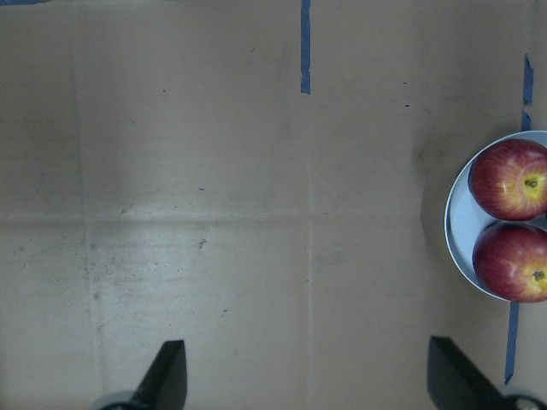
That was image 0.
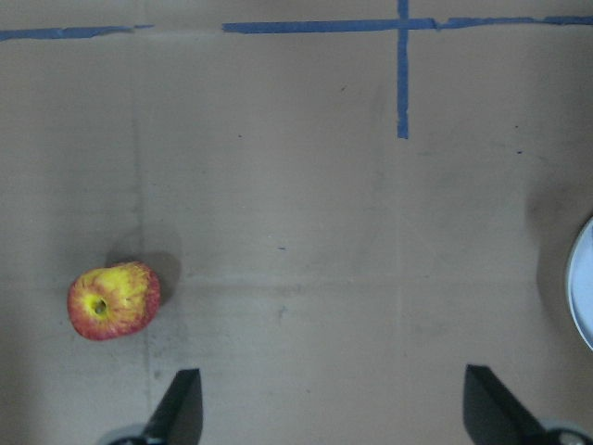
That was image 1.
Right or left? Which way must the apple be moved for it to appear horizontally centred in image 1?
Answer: right
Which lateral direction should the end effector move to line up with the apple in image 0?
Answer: right
